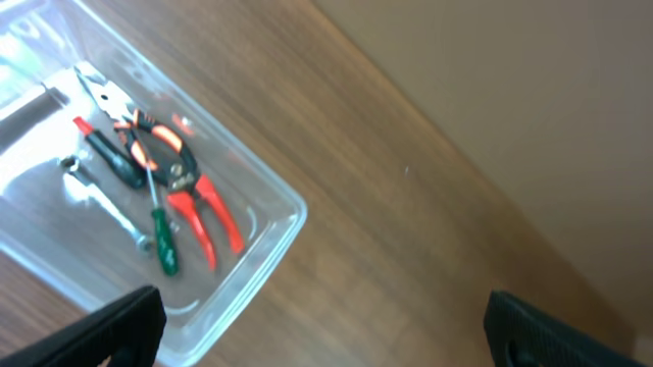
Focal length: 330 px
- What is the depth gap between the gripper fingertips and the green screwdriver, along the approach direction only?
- 214 millimetres
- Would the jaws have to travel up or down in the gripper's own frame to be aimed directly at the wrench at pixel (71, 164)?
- Down
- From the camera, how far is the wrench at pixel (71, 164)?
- 346 millimetres
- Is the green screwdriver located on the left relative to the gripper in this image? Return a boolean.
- True
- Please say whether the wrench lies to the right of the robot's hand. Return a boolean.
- False
